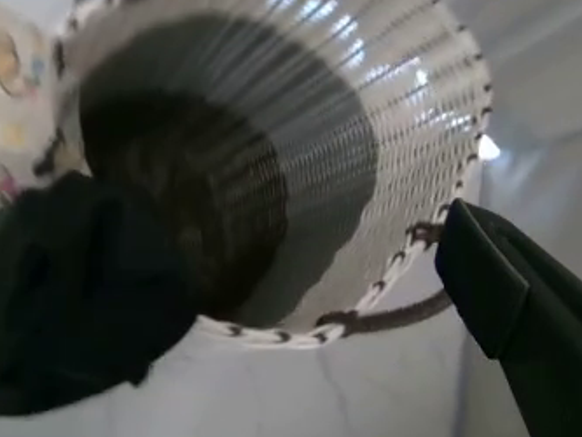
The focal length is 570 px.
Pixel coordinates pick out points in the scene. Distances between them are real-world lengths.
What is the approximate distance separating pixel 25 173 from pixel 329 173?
0.486 meters

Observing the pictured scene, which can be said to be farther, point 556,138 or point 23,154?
point 556,138

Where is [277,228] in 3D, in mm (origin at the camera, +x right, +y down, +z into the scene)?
(-23, 14, 805)

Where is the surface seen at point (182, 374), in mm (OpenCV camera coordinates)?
(-163, 234, 829)

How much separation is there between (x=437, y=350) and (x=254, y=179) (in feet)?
1.855

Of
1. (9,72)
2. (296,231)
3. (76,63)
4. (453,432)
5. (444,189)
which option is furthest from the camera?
(453,432)

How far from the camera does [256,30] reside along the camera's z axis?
0.651m

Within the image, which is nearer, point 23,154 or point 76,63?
point 23,154

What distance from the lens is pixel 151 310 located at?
1.104 feet

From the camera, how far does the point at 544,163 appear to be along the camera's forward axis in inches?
50.50

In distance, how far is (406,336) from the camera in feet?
3.682

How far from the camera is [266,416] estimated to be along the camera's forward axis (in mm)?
907

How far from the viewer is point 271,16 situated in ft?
2.070

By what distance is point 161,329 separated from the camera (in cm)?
34.1

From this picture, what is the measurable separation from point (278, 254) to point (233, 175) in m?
0.158

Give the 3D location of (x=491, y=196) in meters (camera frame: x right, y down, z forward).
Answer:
(0.428, -0.047, 1.330)

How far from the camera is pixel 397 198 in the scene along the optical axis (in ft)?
2.037

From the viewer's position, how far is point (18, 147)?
31.1 centimetres

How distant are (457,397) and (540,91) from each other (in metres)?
0.622

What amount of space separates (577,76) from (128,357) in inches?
43.01

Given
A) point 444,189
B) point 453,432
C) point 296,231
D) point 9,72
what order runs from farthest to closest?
1. point 453,432
2. point 296,231
3. point 444,189
4. point 9,72

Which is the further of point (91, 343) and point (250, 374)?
point (250, 374)

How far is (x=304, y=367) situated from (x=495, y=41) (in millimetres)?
705
